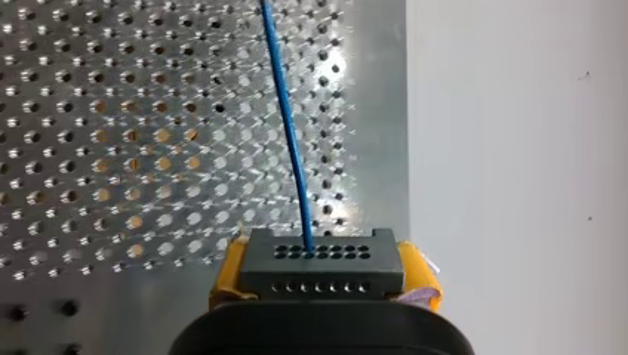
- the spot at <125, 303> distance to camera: 31 cm.
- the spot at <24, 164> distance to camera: 29 cm.
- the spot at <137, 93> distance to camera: 31 cm.
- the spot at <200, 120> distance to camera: 32 cm.
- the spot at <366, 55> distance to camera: 36 cm.
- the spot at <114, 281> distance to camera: 31 cm.
